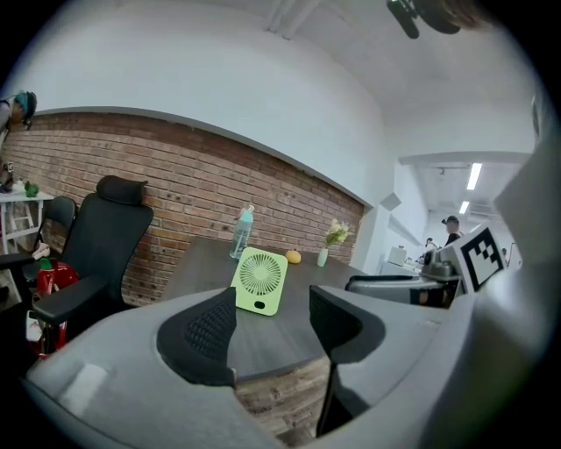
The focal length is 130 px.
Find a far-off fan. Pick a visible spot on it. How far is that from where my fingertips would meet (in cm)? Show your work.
Where the fingertips would meet: at (287, 283), depth ≈ 11.0 cm
Far-off fan: at (261, 281), depth ≈ 33.3 cm
Ahead = object depth - fingertip depth = 33.3 - 11.0 = 22.3 cm
Right of the fingertips ≈ -5.1 cm
Down from the fingertips ≈ 10.2 cm
Straight-line distance = sqrt(ahead^2 + right^2 + down^2) = sqrt(22.3^2 + (-5.1)^2 + 10.2^2) = 25.0 cm
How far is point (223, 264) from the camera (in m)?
0.52
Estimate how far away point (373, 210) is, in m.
1.40
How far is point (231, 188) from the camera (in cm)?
84.3
